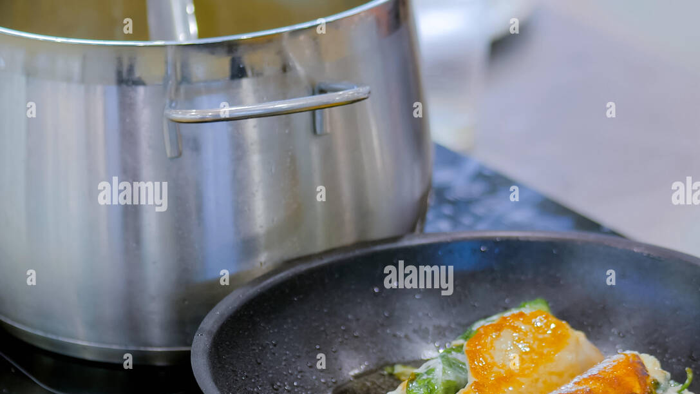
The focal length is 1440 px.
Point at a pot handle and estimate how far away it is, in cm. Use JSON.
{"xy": [267, 110], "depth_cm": 69.8}
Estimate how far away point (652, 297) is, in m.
0.780
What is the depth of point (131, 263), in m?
0.737
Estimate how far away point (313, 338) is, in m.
0.774
